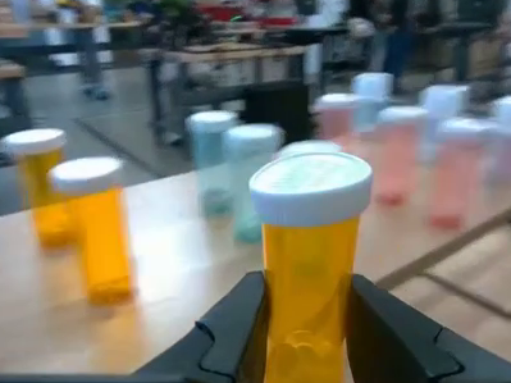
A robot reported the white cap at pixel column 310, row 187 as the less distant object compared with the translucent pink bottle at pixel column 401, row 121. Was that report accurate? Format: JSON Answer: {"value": "yes"}
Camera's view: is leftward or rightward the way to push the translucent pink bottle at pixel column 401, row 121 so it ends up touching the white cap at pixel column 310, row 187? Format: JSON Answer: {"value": "leftward"}
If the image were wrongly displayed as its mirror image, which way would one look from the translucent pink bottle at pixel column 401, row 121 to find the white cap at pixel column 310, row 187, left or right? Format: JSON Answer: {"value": "right"}
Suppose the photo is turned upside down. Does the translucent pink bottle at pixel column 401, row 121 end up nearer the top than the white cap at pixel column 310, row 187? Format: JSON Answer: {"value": "no"}
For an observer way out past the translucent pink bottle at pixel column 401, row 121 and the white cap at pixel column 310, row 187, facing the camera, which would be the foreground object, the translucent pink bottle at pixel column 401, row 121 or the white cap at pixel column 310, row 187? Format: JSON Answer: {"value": "the translucent pink bottle"}
